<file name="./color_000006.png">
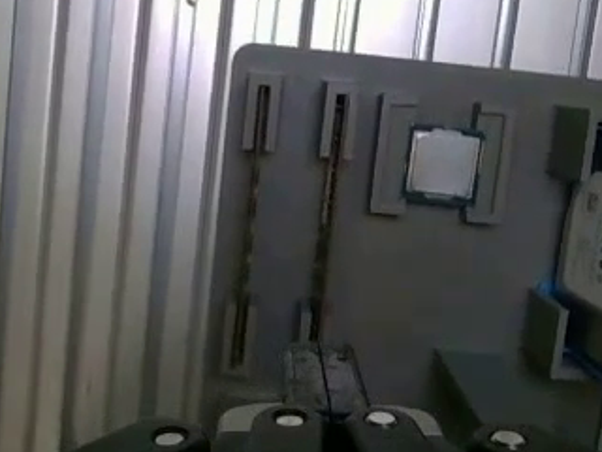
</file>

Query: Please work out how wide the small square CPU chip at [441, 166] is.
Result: 1.3 inches
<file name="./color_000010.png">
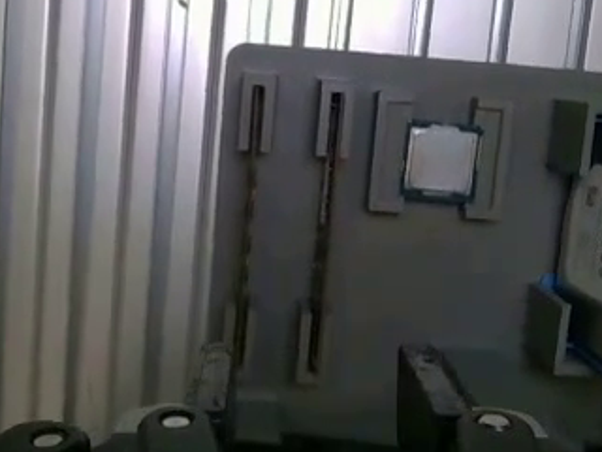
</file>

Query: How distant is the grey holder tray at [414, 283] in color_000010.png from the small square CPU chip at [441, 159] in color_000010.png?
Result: 2.6 inches
